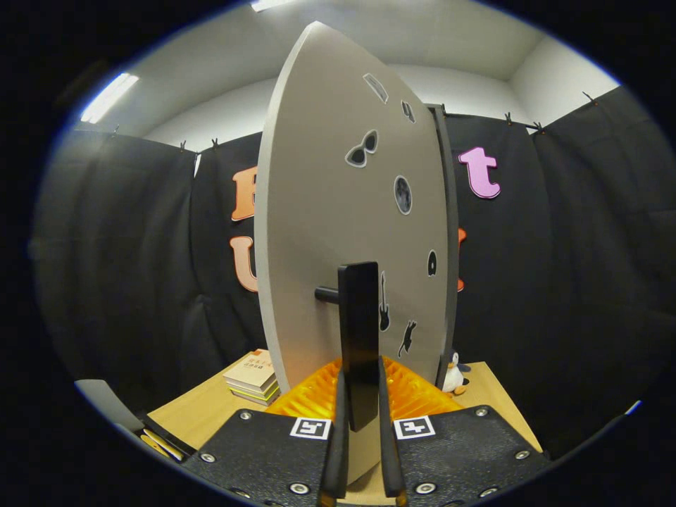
1. Depth estimate for the small penguin toy at (x=454, y=377), please.
(A) 981 mm
(B) 543 mm
(B) 543 mm
2. From where this photo was taken, how far away is the point at (x=536, y=315)?
(A) 132 mm
(B) 227 mm
(C) 673 mm
(D) 391 mm
(C) 673 mm
3. From the camera, how far is the point at (x=503, y=291)?
(A) 419 mm
(B) 239 mm
(C) 733 mm
(C) 733 mm
4. For this image, determine the depth of the point at (x=524, y=389).
(A) 137 mm
(B) 299 mm
(C) 653 mm
(C) 653 mm
5. the camera and the point at (x=515, y=197) less than 400 mm apart?
(A) No
(B) Yes
(A) No
6. Relative to the camera, is the point at (x=222, y=232) farther off than the point at (x=491, y=161)?
(A) No
(B) Yes
(B) Yes
